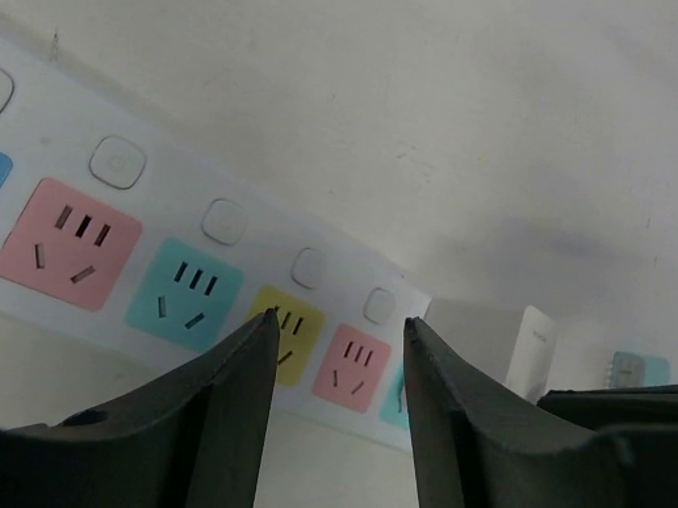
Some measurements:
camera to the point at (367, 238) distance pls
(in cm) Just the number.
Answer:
26.8
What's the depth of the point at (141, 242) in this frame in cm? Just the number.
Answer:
17.9
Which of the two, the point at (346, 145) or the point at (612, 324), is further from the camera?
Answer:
point at (612, 324)
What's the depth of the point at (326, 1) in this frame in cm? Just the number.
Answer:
24.6
